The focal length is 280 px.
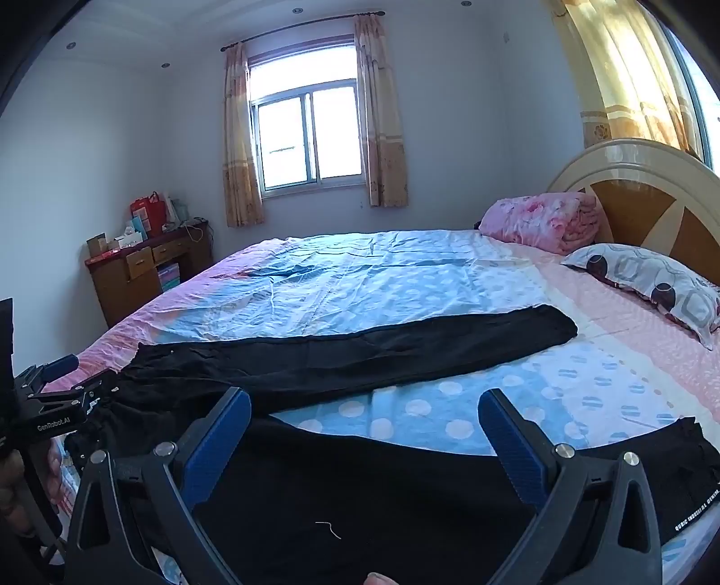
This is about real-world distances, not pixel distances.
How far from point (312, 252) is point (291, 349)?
2.376ft

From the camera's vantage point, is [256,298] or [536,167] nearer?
[256,298]

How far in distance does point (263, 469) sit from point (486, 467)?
0.218 meters

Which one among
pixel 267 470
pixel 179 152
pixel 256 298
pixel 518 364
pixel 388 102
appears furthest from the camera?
pixel 179 152

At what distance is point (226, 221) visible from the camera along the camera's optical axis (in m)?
2.335

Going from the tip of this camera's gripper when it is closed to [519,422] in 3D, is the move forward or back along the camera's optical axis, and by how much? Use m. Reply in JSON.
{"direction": "back", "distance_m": 0.053}

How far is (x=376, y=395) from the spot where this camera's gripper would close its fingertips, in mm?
222

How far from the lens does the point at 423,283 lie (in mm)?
696

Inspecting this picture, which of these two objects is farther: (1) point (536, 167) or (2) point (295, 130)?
(2) point (295, 130)

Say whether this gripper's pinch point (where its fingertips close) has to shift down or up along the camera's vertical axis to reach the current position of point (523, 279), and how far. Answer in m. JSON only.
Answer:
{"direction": "up", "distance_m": 0.121}

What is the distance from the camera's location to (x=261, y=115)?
2011mm

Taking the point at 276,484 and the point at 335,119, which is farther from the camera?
the point at 335,119

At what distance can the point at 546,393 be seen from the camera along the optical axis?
0.936ft

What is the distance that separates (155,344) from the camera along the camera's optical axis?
497 millimetres

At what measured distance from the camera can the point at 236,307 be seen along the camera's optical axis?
0.655 m

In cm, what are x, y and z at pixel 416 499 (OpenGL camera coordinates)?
(4.6, -16.2, -19.3)

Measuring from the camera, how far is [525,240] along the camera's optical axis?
102.0 cm

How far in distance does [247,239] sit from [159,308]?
6.451 feet

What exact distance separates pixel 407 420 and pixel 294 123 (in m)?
2.622

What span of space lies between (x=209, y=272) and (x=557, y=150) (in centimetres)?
202.4

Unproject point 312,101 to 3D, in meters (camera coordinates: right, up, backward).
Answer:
(-0.455, 1.889, -1.946)

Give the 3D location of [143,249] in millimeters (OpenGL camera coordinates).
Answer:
(-1607, 444, -1505)

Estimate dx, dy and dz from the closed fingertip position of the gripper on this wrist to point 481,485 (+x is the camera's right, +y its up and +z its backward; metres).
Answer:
(0.100, -0.113, -0.056)

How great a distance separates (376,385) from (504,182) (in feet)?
7.777

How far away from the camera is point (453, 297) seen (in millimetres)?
601

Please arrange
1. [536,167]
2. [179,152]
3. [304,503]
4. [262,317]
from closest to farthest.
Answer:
[304,503]
[262,317]
[536,167]
[179,152]

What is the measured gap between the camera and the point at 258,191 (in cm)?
218.5
